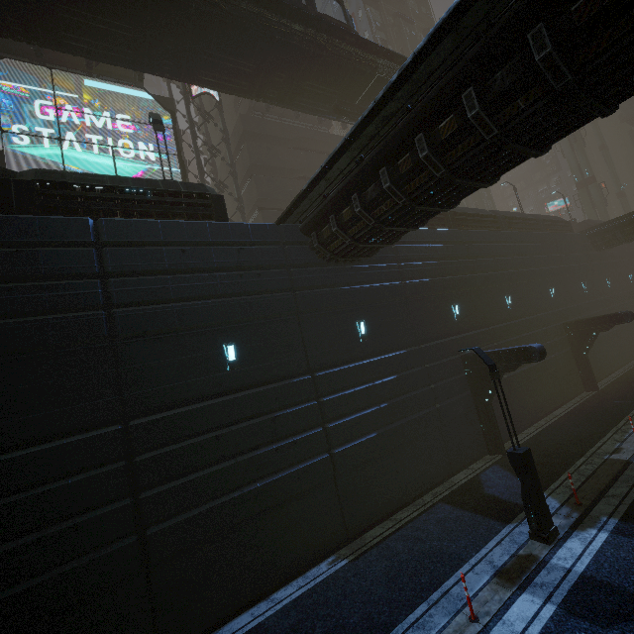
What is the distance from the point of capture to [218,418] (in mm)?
9711

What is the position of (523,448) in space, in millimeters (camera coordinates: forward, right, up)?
(9375, 6108, -3882)

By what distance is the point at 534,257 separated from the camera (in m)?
22.7

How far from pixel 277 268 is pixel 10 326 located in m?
7.75

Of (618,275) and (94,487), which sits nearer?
(94,487)

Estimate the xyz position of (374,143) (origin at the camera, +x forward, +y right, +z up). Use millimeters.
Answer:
(9211, 1684, 5052)

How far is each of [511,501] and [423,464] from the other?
10.9ft

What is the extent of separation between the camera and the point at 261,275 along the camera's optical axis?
11523mm

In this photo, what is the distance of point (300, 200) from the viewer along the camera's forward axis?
11.5m

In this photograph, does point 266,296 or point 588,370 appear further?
point 588,370

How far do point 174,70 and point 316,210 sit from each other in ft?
43.6

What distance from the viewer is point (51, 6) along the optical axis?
522 inches

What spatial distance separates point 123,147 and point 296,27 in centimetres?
1270

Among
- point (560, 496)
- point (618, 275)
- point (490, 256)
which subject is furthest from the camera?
point (618, 275)

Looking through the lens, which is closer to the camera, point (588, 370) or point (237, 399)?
point (237, 399)

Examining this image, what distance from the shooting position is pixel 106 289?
9.37 meters

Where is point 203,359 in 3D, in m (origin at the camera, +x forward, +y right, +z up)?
(10.09, -3.61, -1.34)

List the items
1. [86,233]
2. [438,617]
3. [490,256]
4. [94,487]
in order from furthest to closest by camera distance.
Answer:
[490,256] → [86,233] → [94,487] → [438,617]

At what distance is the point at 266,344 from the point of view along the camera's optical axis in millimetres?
11273

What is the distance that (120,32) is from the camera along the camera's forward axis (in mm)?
14766

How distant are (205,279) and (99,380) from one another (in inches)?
163

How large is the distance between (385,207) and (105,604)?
1268cm

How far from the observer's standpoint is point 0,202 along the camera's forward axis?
867 centimetres
